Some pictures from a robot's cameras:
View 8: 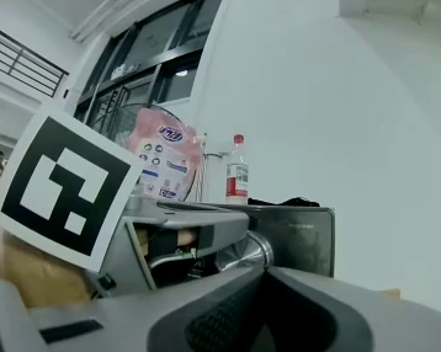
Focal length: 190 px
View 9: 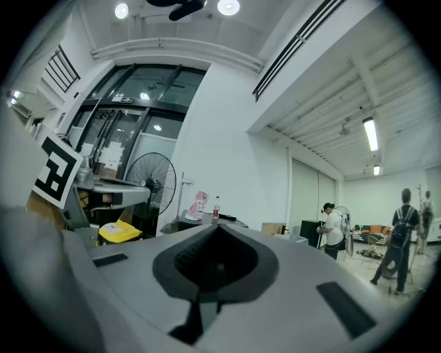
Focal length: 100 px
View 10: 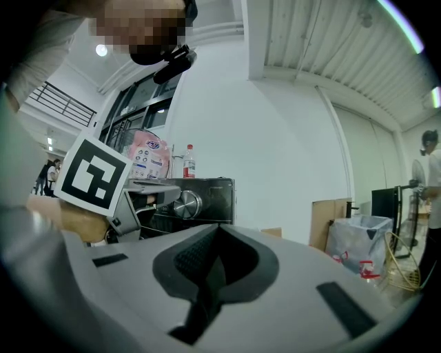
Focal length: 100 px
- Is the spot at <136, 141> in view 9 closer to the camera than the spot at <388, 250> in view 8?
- Nope
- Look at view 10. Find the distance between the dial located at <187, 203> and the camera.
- 218 mm
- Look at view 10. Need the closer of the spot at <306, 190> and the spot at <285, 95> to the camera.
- The spot at <306, 190>
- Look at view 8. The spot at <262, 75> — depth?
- 1178 mm
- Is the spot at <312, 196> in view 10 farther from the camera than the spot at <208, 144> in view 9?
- Nope
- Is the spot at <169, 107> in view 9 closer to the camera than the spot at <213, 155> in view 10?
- Nope
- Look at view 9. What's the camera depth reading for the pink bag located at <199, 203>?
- 875 mm
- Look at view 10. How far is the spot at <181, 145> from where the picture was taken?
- 1153 mm
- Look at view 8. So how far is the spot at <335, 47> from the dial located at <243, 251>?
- 1443 mm
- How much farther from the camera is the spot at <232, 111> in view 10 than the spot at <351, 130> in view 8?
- 288 mm
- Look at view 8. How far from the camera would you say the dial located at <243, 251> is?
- 197 mm
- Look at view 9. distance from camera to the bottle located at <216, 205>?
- 1060 mm
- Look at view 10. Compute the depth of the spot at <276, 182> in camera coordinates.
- 930 mm
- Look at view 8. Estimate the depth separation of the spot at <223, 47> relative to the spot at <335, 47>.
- 472 mm
